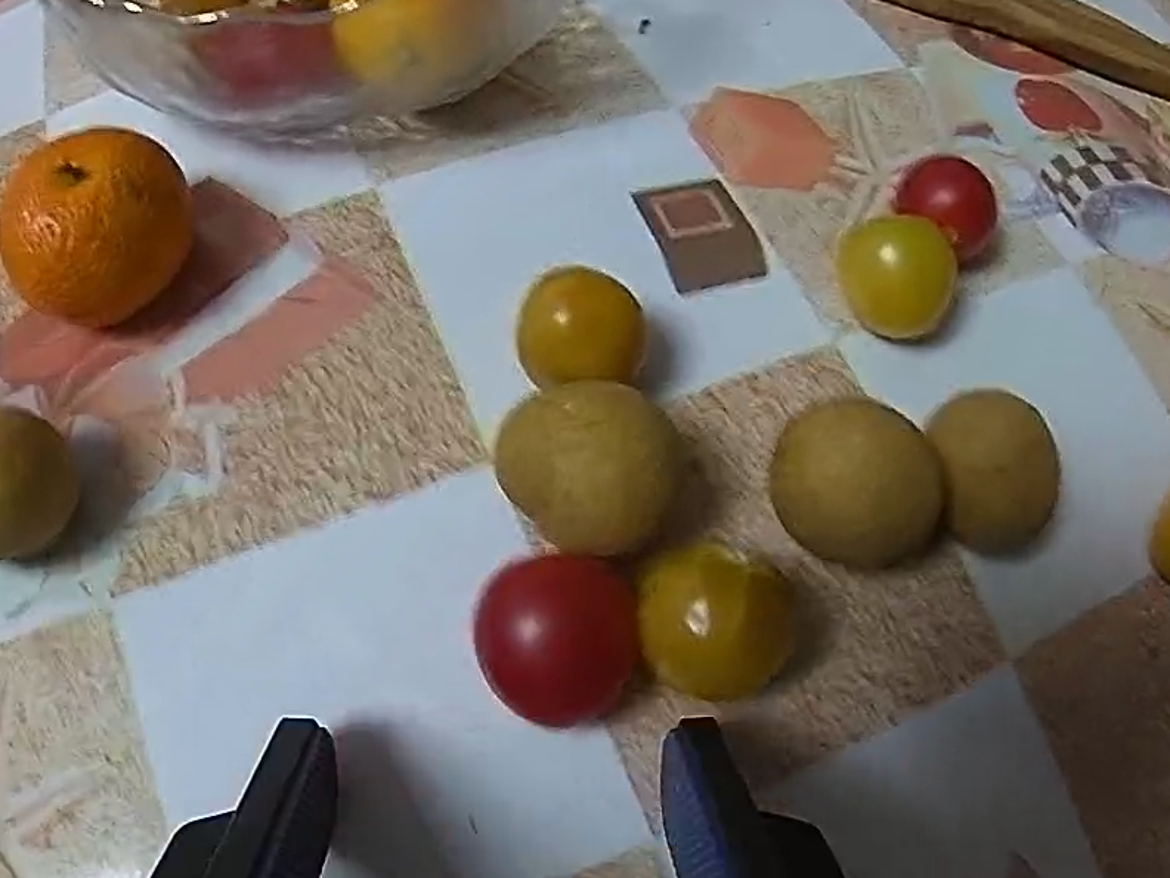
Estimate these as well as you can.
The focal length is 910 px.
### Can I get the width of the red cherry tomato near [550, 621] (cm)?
2.1

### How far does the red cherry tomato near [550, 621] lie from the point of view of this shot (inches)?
4.5

